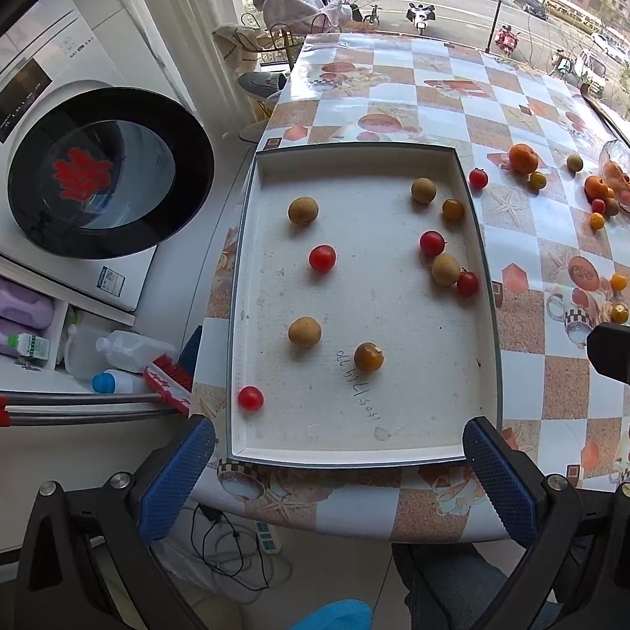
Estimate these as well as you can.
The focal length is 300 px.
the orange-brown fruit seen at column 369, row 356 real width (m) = 0.022
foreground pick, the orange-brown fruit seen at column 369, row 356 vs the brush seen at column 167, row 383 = orange-brown fruit
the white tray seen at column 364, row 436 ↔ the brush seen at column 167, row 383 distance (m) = 0.573
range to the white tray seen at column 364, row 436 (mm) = 230
